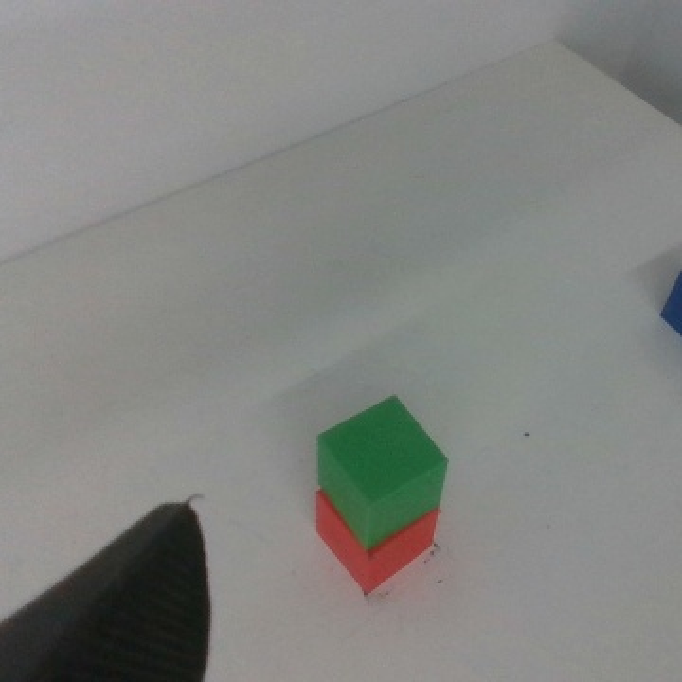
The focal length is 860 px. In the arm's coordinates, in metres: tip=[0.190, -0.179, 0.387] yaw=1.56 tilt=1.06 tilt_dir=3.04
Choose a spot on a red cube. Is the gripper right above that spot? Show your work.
Red cube: at (372, 567)
Going straight down, the gripper lands: below the picture
Offset right in the picture ≈ 0.005 m
Offset up in the picture ≈ 0.158 m
Picture right, in the arm's axes = (cos(yaw), sin(yaw)) = (cos(1.56), sin(1.56)) = (0.011, 1.000)
Picture up, in the arm's axes = (-sin(yaw), cos(yaw)) = (-1.000, 0.011)
Move = offset right * picture right + offset up * picture up = 0.005 * (0.011, 1.000) + 0.158 * (-1.000, 0.011) = (-0.158, 0.007) m
Goal = tip + move = (0.190, -0.179) + (-0.158, 0.007) = (0.032, -0.172) m
Length of the move = sqrt((-0.158)^2 + 0.007^2) = 0.158 m
Lined up (within 0.02 m)? 0.158 >= 0.02, so no
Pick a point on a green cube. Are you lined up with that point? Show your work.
Green cube: at (383, 457)
Going straight down, the gripper lands: below the picture
Offset right in the picture ≈ 0.004 m
Offset up in the picture ≈ 0.181 m
Picture right, in the arm's axes = (cos(yaw), sin(yaw)) = (cos(1.56), sin(1.56)) = (0.011, 1.000)
Picture up, in the arm's axes = (-sin(yaw), cos(yaw)) = (-1.000, 0.011)
Move = offset right * picture right + offset up * picture up = 0.004 * (0.011, 1.000) + 0.181 * (-1.000, 0.011) = (-0.181, 0.006) m
Goal = tip + move = (0.190, -0.179) + (-0.181, 0.006) = (0.009, -0.173) m
Length of the move = sqrt((-0.181)^2 + 0.006^2) = 0.181 m
Lined up (within 0.02 m)? 0.181 >= 0.02, so no
